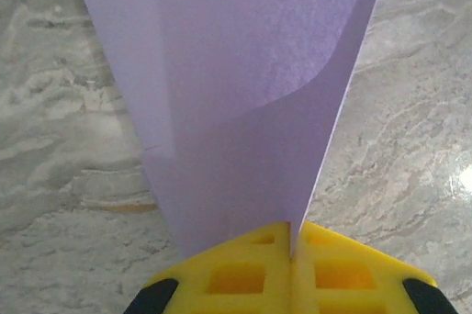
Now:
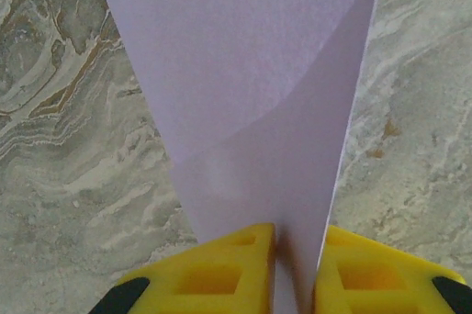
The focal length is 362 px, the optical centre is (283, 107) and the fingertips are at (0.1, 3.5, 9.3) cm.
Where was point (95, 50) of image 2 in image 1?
out of view
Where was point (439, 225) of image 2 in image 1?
[348, 211]
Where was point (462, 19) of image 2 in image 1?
[399, 51]
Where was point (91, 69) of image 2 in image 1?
out of view
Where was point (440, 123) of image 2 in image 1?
[366, 128]
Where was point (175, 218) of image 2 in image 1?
[80, 181]
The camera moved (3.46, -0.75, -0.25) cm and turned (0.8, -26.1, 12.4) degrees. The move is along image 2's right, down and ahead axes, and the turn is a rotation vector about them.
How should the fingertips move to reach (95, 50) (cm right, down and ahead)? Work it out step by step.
Match in image 1: out of view, so can't triangulate
Depth ~ 12.8 cm
Right of the camera = (x - centre x) * depth / focal length = (95 - 283) * 12.8 / 362 = -6.6 cm
Down from the camera = (y - centre y) * depth / focal length = (50 - 107) * 12.8 / 362 = -2.0 cm
Offset = (right, down, depth) - fingertips = (-6.6, -2.0, 12.8) - (0.1, 3.5, 9.3) = (-6.7, -5.5, 3.5) cm
Between the fingers? no
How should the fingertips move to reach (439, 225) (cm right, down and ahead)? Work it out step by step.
Match in image 1: (348, 211)
Lens distortion: small
With the camera's turn undone = (348, 211) rotated by (-0.8, 26.1, -12.4) degrees = (578, 201)
Shift in x = 578 - 439 = 139 px
Pixels from centre = 578 - 283 = 295 px
Depth = (focal length * move right - pixels from centre * move ahead) / shift = (362 * 3.46 - 295 * (-0.25)) / 139 = (1252.52 - (-73.75)) / 139 = 1326.27 / 139 = 9.5 cm
Right of the camera = (x - centre x) * depth / focal length = (439 - 283) * 9.5 / 362 = 4.1 cm
Down from the camera = (y - centre y) * depth / focal length = (225 - 107) * 9.5 / 362 = 3.1 cm
Offset = (right, down, depth) - fingertips = (4.1, 3.1, 9.5) - (0.1, 3.5, 9.3) = (4.0, -0.4, 0.2) cm
Between the fingers? maybe
